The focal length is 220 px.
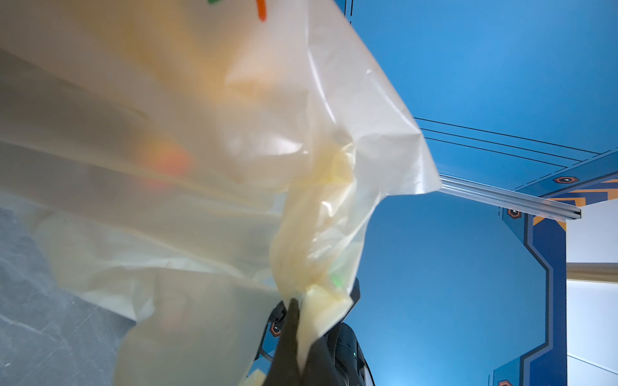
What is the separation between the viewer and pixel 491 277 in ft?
2.273

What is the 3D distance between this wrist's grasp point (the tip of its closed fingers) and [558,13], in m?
0.495

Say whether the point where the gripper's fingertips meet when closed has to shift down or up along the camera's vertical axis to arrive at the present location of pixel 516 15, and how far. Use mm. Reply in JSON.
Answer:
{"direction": "up", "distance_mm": 287}

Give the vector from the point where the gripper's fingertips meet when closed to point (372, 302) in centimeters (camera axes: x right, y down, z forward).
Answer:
(23.3, 29.5, 61.6)

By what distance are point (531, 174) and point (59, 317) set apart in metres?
0.985

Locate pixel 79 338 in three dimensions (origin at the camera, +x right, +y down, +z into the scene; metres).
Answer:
(-0.222, 0.140, 0.217)

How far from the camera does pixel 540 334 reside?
0.637 m

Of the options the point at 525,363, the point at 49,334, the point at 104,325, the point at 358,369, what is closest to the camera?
the point at 49,334

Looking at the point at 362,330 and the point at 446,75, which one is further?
the point at 362,330

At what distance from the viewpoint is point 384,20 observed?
37.4cm

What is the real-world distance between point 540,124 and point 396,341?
0.649 metres

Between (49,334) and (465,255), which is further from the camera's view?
(465,255)

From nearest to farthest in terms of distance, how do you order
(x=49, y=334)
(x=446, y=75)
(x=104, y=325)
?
(x=49, y=334), (x=104, y=325), (x=446, y=75)

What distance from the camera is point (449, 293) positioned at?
693 mm

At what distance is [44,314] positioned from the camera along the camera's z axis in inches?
7.20

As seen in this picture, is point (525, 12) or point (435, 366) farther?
point (435, 366)

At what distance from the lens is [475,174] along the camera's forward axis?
2.301 ft

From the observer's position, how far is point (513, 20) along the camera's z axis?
0.320 m

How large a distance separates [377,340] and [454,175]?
0.571 m

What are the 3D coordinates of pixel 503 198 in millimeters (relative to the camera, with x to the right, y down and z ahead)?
(684, 28, 729)

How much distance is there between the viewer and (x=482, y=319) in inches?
26.12

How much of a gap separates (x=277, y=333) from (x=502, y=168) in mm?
749

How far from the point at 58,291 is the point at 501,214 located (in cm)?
105.8

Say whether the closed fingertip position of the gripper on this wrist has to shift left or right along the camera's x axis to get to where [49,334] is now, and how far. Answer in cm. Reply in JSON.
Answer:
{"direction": "left", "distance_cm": 22.1}

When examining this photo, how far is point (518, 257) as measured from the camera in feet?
2.300

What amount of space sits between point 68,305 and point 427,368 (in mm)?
842

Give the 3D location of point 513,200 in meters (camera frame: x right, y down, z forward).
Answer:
(0.712, 0.034, 0.723)
